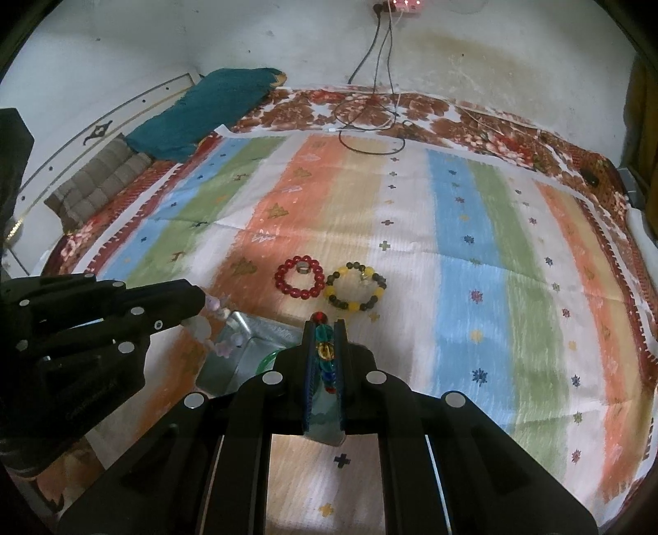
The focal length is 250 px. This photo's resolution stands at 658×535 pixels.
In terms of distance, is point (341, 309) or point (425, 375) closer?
point (425, 375)

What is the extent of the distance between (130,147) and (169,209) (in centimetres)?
48.9

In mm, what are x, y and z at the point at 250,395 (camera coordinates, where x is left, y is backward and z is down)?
(24, -69, 39)

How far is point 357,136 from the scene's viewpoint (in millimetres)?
625

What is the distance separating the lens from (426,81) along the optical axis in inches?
27.64

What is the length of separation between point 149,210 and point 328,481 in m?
0.627

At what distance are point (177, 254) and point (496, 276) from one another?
0.518 meters

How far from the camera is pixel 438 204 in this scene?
1.421 ft

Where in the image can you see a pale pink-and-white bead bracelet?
(223, 348)

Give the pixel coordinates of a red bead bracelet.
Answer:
(300,276)

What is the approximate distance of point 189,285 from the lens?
5.26 inches

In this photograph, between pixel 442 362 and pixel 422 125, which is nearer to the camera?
pixel 442 362

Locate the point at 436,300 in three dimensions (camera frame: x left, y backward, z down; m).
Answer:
(-0.141, -0.308, 0.040)

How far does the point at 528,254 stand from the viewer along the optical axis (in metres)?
0.351

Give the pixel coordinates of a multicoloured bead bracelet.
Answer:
(324, 350)

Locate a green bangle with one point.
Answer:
[267, 359]

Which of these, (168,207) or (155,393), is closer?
(155,393)

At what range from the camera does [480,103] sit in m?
0.684

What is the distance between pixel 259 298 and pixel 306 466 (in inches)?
8.46

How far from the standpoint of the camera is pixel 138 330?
0.082 m

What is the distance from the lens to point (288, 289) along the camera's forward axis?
330 millimetres
